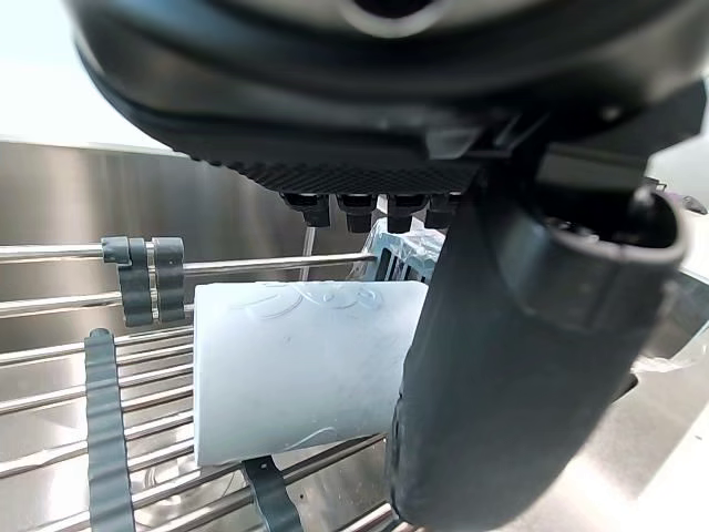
Along the camera's viewing axis, the pale cup at column 300, row 371 is 95 mm out.
The distance between the lens and pixel column 167, row 302 is 166 mm.
The distance from pixel column 329, row 172 to the pale cup at column 300, row 371 is 58 mm.
As the crow flies, pixel column 212, row 193 to pixel column 167, row 302 is 182 mm.
By my estimate, pixel column 296, row 336 is 100 mm from the camera.
The distance from the camera to pixel column 156, row 499 is 101 mm.
